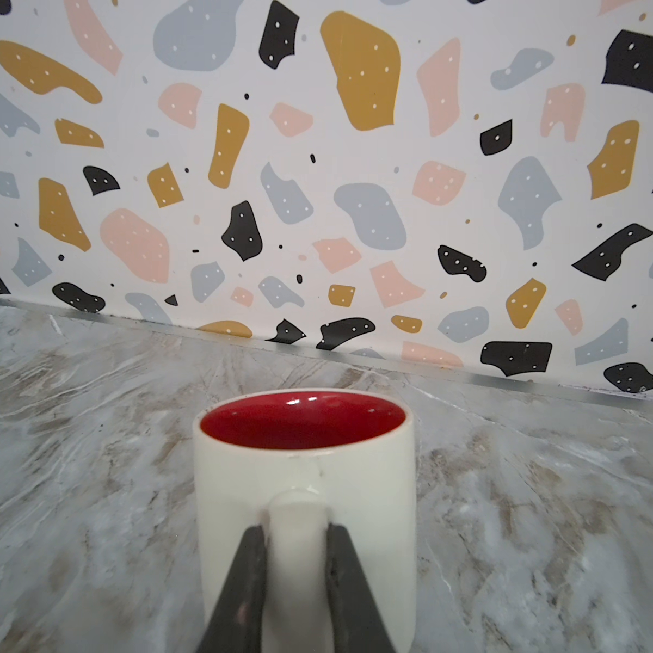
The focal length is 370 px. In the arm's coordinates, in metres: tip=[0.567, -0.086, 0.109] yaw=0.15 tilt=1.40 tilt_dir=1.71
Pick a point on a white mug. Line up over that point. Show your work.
White mug: pixel (304, 469)
Spot straight below the gripper: (303, 547)
Offset right in the picture ≈ -0.001 m
Offset up in the picture ≈ 0.009 m
Picture right, in the arm's axes = (cos(yaw), sin(yaw)) = (cos(0.15), sin(0.15)) = (0.989, 0.149)
Picture up, in the arm's axes = (-sin(yaw), cos(yaw)) = (-0.149, 0.989)
Move = offset right · picture right + offset up · picture up = -0.001 · (0.989, 0.149) + 0.009 · (-0.149, 0.989) = (-0.002, 0.009) m
New position = tip + move = (0.567, -0.086) + (-0.002, 0.009) = (0.565, -0.077) m
Distance to move = √((-0.002)² + 0.009²) = 0.009 m
Lined up before the move (within 0.02 m)? 0.009 < 0.02, so yes
